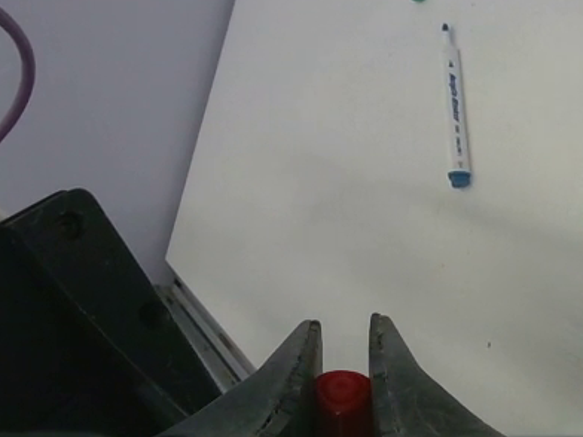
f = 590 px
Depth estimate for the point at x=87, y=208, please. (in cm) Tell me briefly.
17.5 centimeters.
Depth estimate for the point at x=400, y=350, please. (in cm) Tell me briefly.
11.5 centimeters.
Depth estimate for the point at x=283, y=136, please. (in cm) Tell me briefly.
54.3 centimeters.
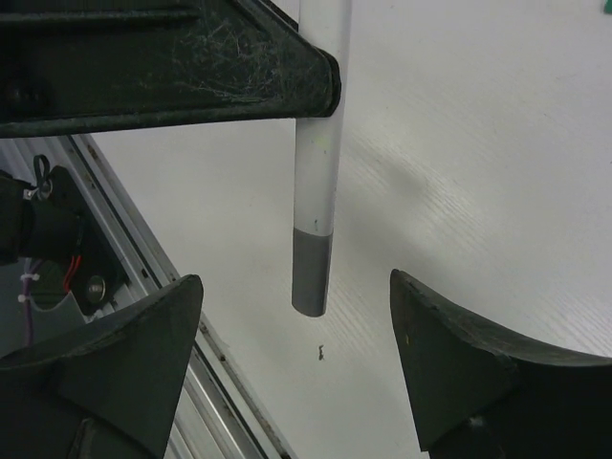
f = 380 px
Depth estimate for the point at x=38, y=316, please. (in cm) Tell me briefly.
45.1 centimeters.
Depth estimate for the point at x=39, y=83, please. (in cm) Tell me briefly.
8.7 centimeters.
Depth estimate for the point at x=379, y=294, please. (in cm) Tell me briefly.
28.7 centimeters.
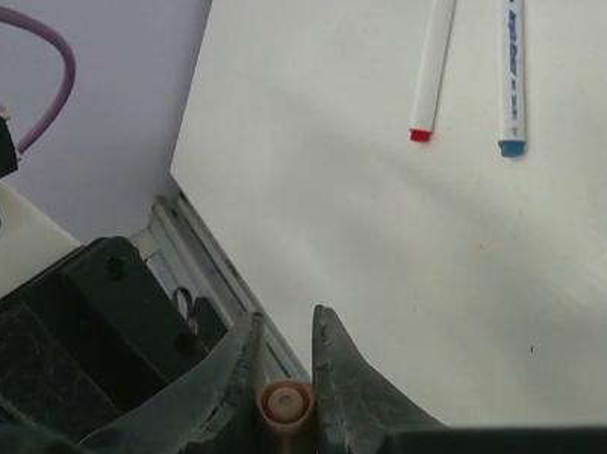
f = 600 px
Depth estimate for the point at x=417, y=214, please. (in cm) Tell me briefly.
34.7 centimeters.
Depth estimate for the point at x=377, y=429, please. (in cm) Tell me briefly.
7.5 centimeters.
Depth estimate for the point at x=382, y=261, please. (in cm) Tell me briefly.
37.0 centimeters.
